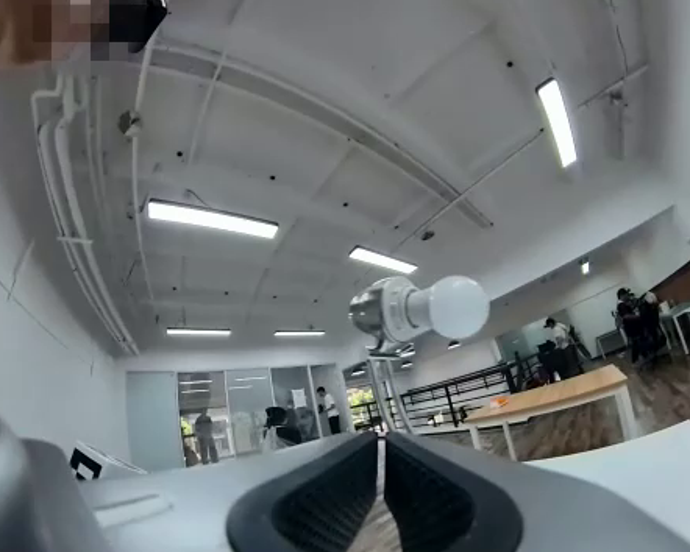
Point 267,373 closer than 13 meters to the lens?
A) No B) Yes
B)
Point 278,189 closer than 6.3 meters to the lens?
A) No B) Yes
B)
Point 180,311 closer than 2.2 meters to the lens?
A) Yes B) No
B)
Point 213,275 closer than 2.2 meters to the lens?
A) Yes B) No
B)
